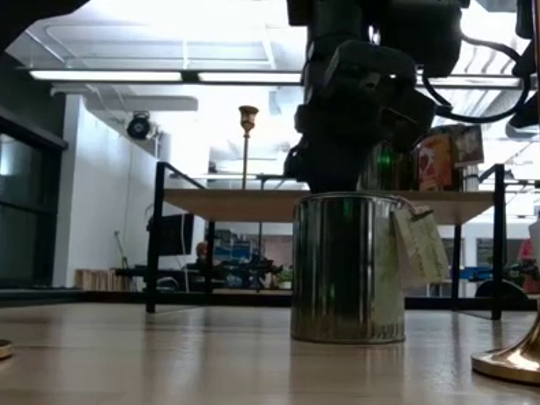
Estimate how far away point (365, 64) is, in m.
0.28
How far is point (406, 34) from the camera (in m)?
0.37
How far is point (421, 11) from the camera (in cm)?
37.1
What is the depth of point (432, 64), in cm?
39.5
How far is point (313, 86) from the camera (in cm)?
35.7
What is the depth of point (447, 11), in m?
0.37
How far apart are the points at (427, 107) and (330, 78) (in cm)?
11.8
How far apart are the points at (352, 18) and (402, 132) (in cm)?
10.2
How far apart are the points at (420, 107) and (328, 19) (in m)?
0.10
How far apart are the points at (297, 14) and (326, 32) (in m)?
0.05
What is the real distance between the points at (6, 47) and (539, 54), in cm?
45.9
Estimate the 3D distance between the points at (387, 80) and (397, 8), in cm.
12.5
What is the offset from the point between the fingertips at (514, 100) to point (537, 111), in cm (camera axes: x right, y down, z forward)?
2.9, 0.3, 2.1
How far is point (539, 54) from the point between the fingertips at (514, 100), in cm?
4.0
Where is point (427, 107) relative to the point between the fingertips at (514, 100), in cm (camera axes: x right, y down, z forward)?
-7.2, 0.5, 0.3
